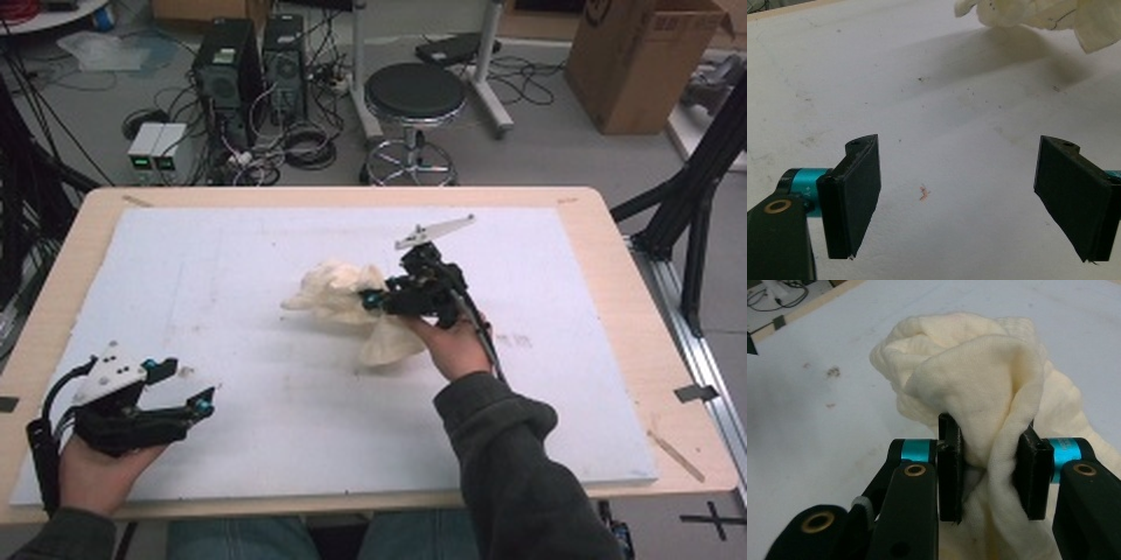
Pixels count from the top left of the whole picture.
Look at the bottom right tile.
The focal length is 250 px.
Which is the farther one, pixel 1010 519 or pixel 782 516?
pixel 782 516

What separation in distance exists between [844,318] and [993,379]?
0.38 metres

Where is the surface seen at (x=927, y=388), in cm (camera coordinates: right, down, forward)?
(-0.2, -1.2, 9.6)

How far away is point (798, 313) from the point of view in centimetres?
45.3

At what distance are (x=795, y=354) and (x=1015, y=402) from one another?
0.38 metres

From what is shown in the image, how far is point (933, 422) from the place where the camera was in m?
0.13

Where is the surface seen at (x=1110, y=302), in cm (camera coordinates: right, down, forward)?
(20.5, -13.7, 27.6)

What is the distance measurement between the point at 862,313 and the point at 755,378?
176 millimetres

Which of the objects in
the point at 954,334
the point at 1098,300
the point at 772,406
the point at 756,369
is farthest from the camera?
the point at 756,369

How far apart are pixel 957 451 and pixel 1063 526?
3.7 centimetres

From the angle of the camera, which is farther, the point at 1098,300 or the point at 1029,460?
the point at 1098,300

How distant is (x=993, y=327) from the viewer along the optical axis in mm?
123

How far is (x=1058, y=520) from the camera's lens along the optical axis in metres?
0.07

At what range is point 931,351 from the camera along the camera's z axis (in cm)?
12.6

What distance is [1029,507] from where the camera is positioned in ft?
0.26

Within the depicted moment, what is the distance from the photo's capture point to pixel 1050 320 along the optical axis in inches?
11.26

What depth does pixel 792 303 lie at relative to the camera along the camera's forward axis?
180.8 centimetres
